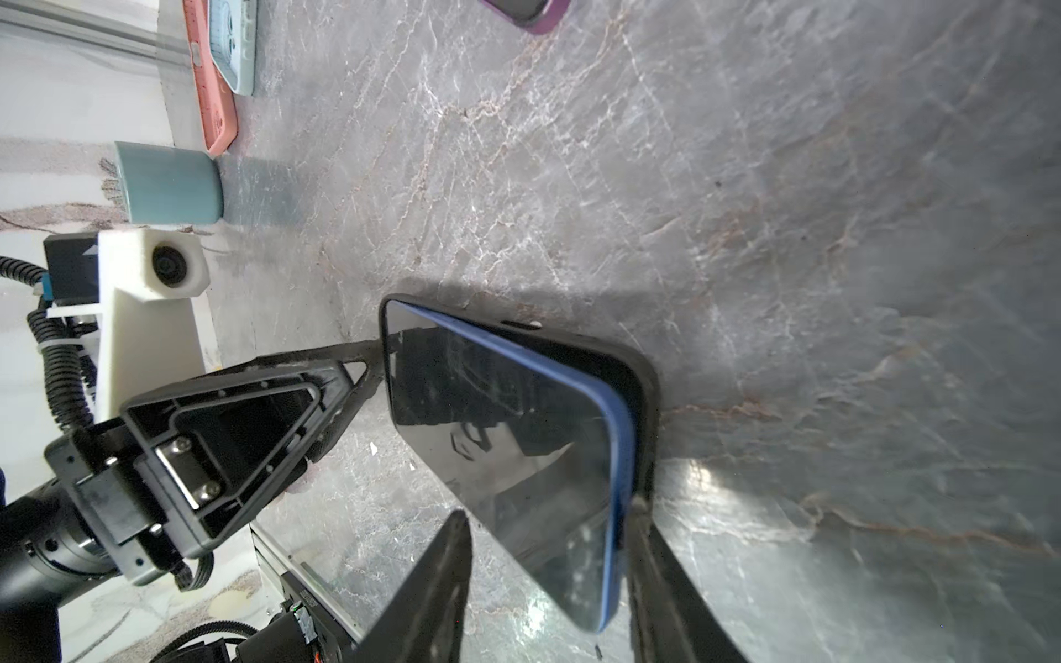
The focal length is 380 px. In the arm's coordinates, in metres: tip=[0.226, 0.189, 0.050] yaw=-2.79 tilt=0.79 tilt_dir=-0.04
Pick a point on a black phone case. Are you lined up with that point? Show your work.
Black phone case: at (645, 402)
Where the gripper would land if lowered straight down: (583, 496)
Offset right in the image ≈ 0.010 m
Offset up in the image ≈ 0.025 m
Image right, in the arm's axes = (cos(yaw), sin(yaw)) = (cos(-2.79), sin(-2.79)) = (-0.939, -0.344)
Image up, in the arm's axes = (-sin(yaw), cos(yaw)) = (0.344, -0.939)
Move = offset right × image right + offset up × image up = 0.010 × (-0.939, -0.344) + 0.025 × (0.344, -0.939) = (-0.001, -0.027) m
Target = tip + move = (0.226, 0.189) + (-0.001, -0.027) = (0.225, 0.162) m
Length of the move = √((-0.001)² + (-0.027)²) = 0.027 m
Lined up (within 0.02 m)? 0.027 ≥ 0.02, so no
